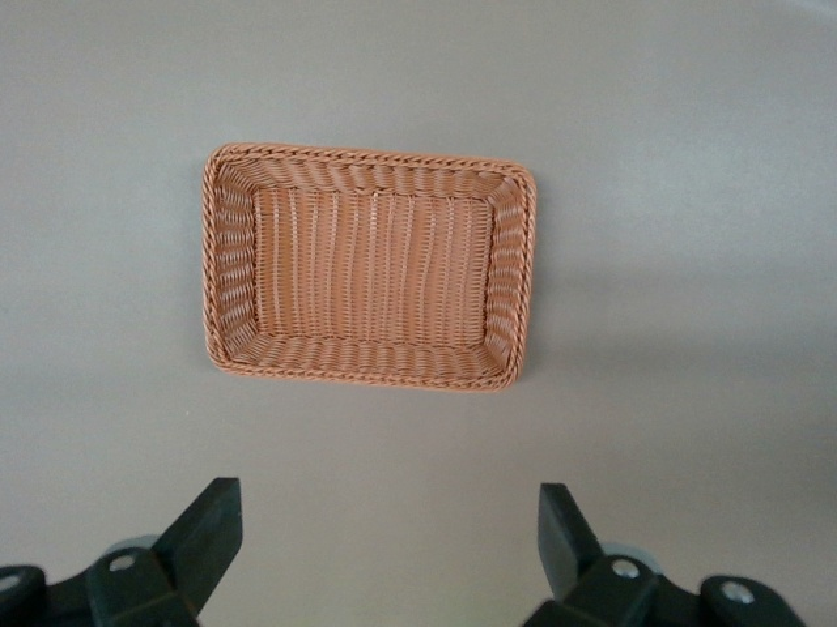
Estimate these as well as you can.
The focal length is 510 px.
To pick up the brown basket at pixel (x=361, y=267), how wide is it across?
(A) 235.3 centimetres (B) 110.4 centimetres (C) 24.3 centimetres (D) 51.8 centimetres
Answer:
C
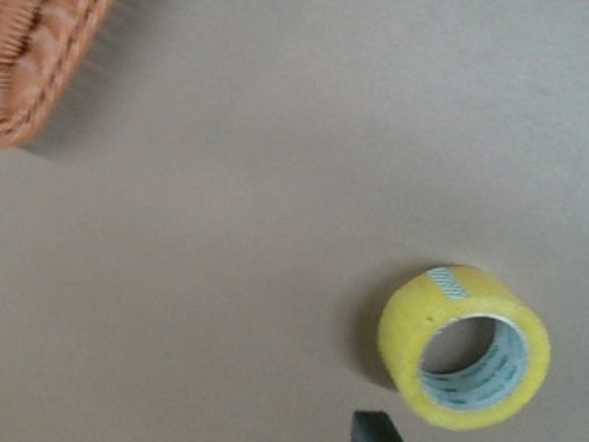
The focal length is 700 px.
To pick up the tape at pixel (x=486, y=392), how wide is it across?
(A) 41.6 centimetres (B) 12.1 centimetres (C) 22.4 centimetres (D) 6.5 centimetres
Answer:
B
